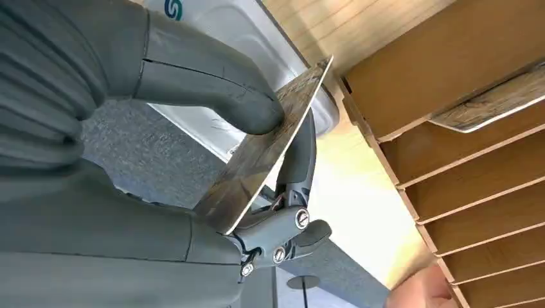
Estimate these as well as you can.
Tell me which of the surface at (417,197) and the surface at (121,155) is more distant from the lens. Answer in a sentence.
Comparing the surface at (417,197) with the surface at (121,155), the object at greater depth is the surface at (121,155).
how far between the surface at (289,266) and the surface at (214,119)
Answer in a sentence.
Going straight from the surface at (289,266) to the surface at (214,119) covers 220.7 cm.
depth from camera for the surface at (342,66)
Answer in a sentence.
From the lens, the surface at (342,66) is about 18.9 cm away.
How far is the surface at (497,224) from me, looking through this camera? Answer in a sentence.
In camera coordinates, the surface at (497,224) has a depth of 15.4 cm.
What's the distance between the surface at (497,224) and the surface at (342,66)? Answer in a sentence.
Measured in 3D, the distance from the surface at (497,224) to the surface at (342,66) is 13.2 cm.
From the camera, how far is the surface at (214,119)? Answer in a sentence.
The distance from the camera to the surface at (214,119) is 17.1 cm.
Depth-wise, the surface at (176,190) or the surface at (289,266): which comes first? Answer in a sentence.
In the comparison between the surface at (176,190) and the surface at (289,266), the closer to the camera is the surface at (176,190).
